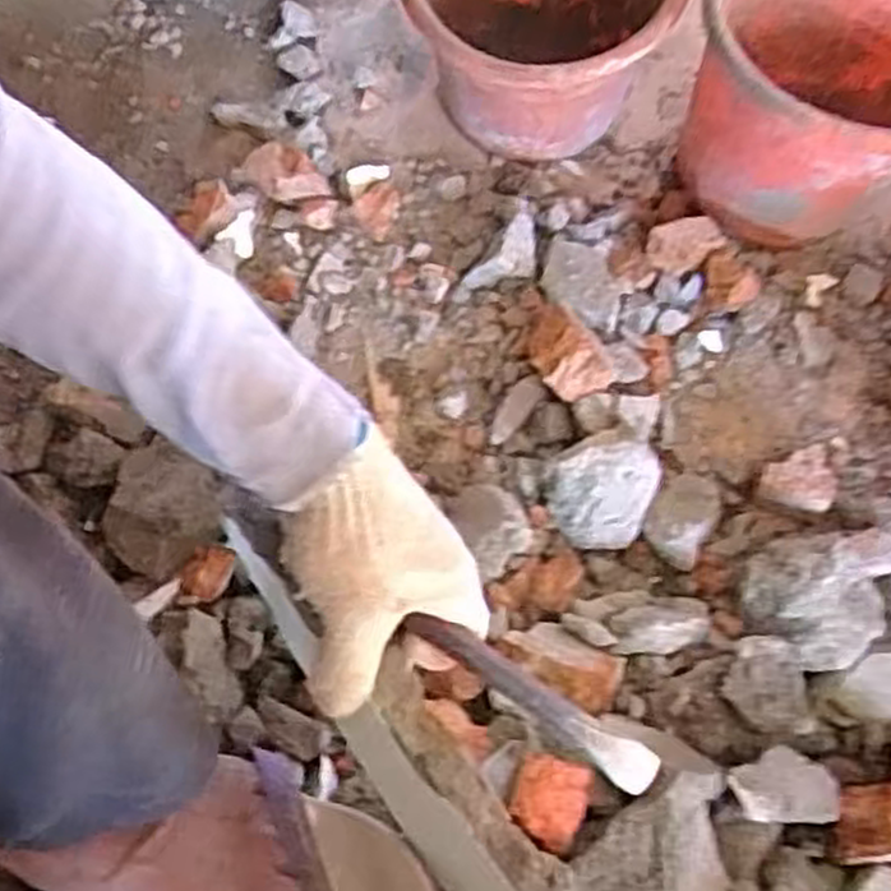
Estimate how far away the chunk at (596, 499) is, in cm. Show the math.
Edges: (606, 432), (606, 551)
Physical size ≈ 8.6 cm
Apparent size = 551 − 432 = 119 px
Focal length ≈ 1000 px
Distance = focal length × physical size ÷ apparent size = 1000 × 8.6 ÷ 119 = 72.3 cm
